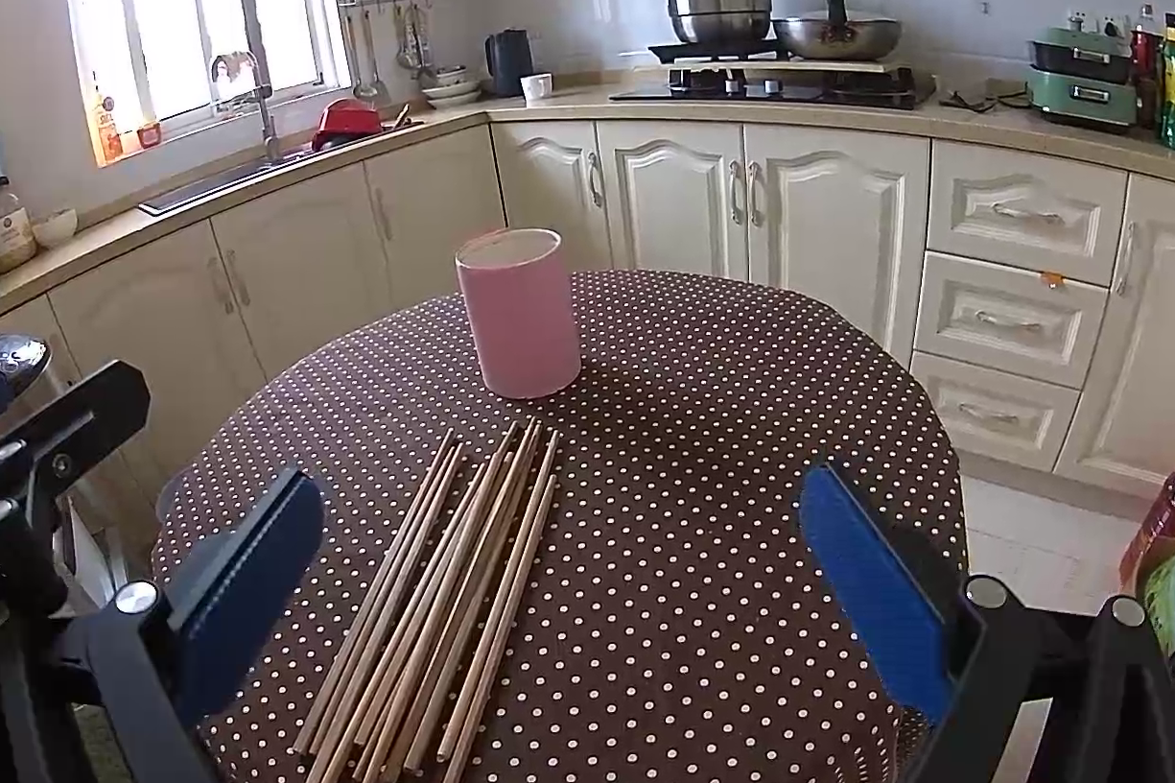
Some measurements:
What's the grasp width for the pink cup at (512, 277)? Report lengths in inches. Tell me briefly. The pink cup at (512, 277) is roughly 3.0in across.
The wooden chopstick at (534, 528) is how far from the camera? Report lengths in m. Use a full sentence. The distance from the camera to the wooden chopstick at (534, 528) is 0.321m.
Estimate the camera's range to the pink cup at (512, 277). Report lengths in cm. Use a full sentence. Looking through the camera, the pink cup at (512, 277) is about 40.6cm away.
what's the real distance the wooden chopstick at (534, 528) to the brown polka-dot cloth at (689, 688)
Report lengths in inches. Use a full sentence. The 3D distance between the wooden chopstick at (534, 528) and the brown polka-dot cloth at (689, 688) comes to 5.3in.
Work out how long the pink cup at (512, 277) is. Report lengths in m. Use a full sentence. Measured end to end, the pink cup at (512, 277) is approximately 0.134m.
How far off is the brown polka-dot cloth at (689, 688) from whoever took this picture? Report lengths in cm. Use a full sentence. The range from the camera to the brown polka-dot cloth at (689, 688) is 21.5cm.
